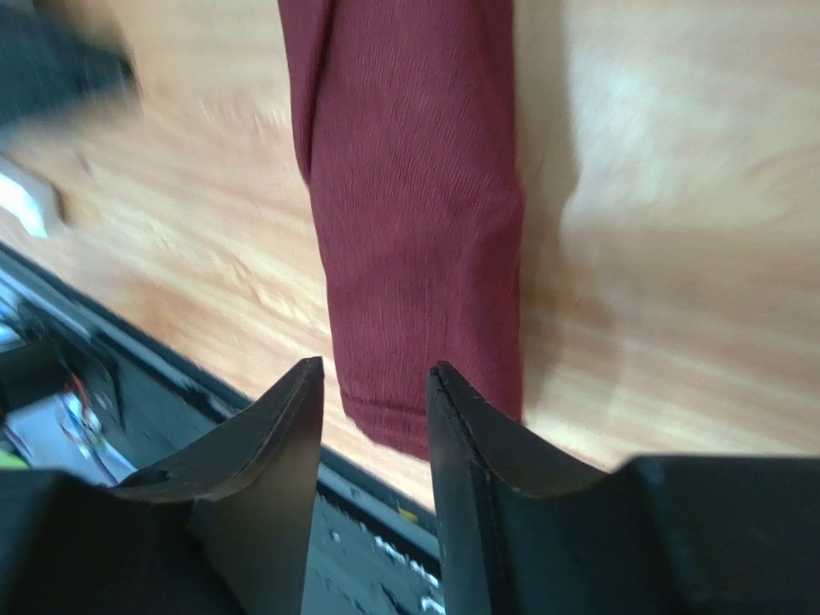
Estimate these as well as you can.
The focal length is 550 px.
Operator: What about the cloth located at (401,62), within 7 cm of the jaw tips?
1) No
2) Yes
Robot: 1) No
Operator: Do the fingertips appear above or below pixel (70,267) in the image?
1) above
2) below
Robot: 2) below
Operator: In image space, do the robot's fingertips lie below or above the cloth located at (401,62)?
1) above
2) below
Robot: 2) below
